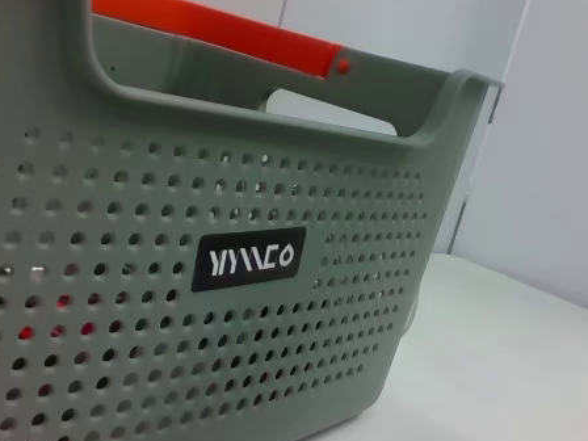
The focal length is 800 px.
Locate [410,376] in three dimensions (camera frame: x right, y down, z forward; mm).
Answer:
(77, 103, 524)

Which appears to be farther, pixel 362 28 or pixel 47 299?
pixel 362 28

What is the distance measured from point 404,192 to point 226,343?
0.118 m

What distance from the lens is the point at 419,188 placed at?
15.05 inches

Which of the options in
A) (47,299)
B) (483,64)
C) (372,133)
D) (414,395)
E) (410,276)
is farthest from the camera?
(483,64)

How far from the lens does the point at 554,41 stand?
880mm

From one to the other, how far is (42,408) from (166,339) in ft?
0.154

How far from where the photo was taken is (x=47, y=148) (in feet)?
0.748

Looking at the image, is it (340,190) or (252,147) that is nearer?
(252,147)

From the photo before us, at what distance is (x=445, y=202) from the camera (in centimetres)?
41.3

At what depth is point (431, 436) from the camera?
1.453 ft

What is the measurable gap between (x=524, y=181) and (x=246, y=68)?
47.3 centimetres

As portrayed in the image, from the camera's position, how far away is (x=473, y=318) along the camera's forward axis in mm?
702

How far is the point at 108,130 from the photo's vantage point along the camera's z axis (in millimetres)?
238

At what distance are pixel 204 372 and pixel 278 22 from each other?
386 millimetres

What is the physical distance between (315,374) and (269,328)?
0.170ft

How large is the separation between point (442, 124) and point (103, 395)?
7.55 inches

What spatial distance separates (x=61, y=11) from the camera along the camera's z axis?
214 millimetres

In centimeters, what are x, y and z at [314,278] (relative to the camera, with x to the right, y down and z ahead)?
(0.9, 2.5, 34.0)

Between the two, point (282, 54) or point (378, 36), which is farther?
point (378, 36)

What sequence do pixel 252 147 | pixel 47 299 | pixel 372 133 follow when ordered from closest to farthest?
pixel 47 299, pixel 252 147, pixel 372 133

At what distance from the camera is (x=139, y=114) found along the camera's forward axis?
0.797 ft

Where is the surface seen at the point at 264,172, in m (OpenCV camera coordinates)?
(-0.011, -0.018, 0.292)
